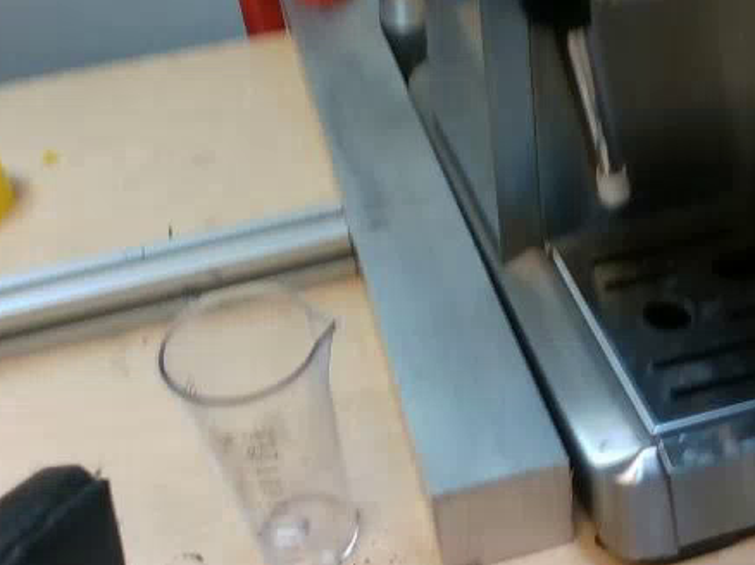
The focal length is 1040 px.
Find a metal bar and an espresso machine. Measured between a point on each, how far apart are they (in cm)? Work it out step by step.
Metal bar: pixel (95, 290), depth ~ 49.7 cm
Espresso machine: pixel (709, 117), depth ~ 42.3 cm
Gap across the image ~ 28.1 cm
Depth gap = 49.7 - 42.3 = 7.4 cm
Total distance = sqrt(gap across the image**2 + depth gap**2) = sqrt(28.1**2 + 7.4**2) = 29.1 cm
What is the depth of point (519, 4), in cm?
36.9
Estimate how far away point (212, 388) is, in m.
0.361
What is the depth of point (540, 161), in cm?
41.8
